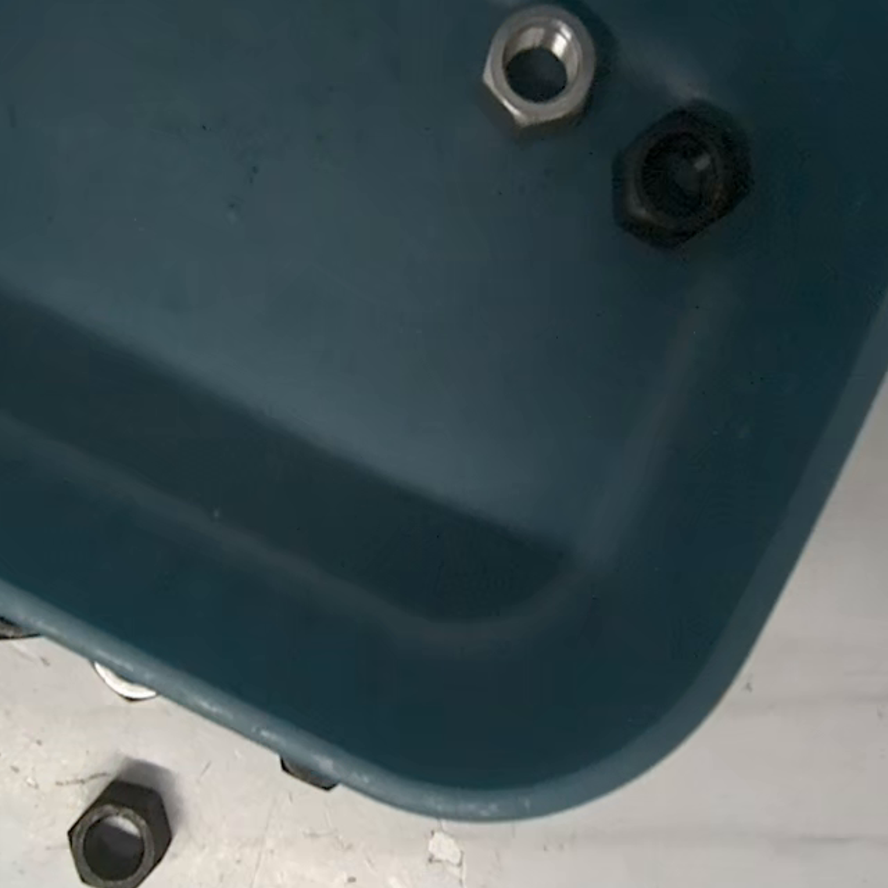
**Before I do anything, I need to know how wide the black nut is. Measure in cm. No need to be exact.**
3 cm.

